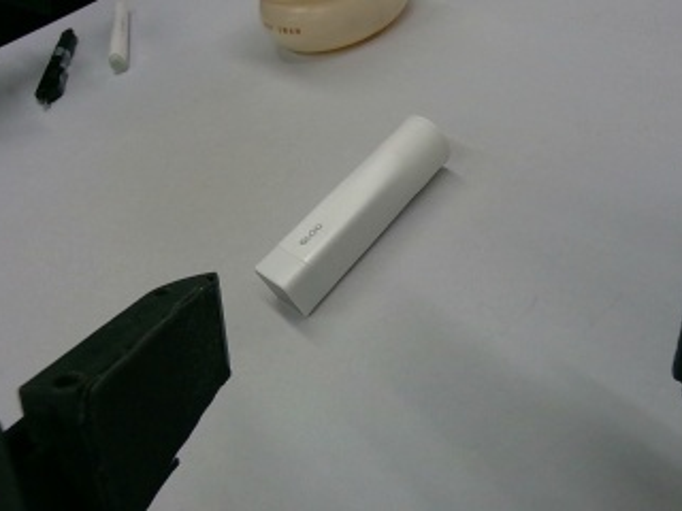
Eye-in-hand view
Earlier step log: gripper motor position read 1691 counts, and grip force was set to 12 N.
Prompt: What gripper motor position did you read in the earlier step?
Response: The gripper motor position read 1691 counts.

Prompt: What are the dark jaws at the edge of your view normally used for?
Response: Gripping and picking up objects

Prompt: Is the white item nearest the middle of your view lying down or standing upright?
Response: It is lying down on its side.

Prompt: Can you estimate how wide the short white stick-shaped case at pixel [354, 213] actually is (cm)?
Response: about 2.4 cm

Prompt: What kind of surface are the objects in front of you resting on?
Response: They are resting on a plain, pale white or light grey surface.

